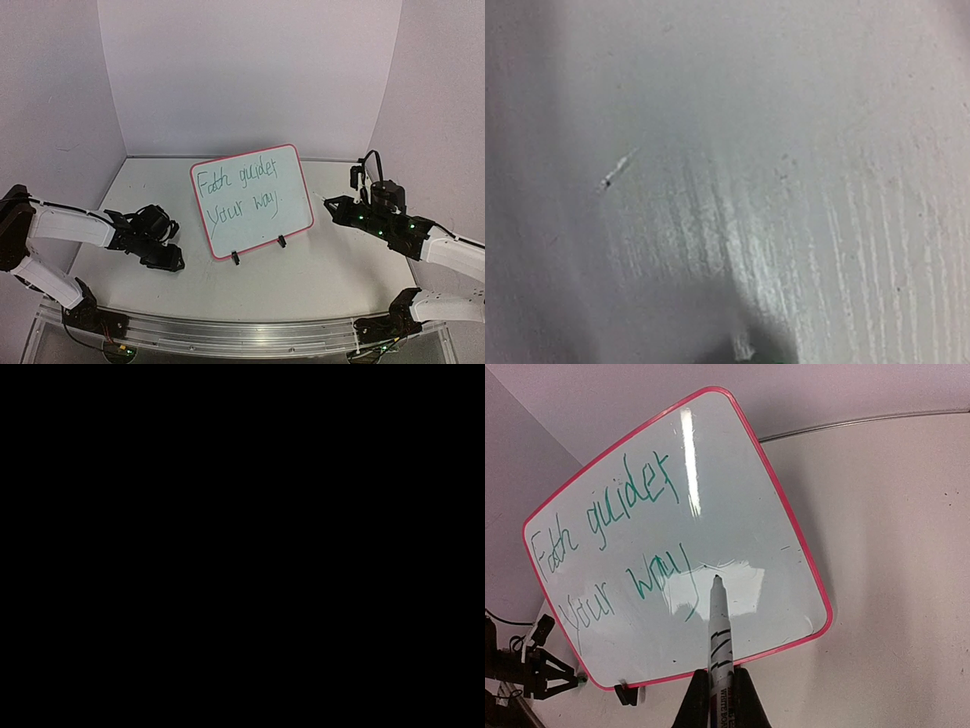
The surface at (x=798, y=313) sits 10.8 cm from the camera.
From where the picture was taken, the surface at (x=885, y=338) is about 11.6 cm away.
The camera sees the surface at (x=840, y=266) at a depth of 11.0 cm.
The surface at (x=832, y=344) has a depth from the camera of 11.2 cm.
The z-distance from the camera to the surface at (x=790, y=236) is 10.6 cm.
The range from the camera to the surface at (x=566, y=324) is 9.5 cm.
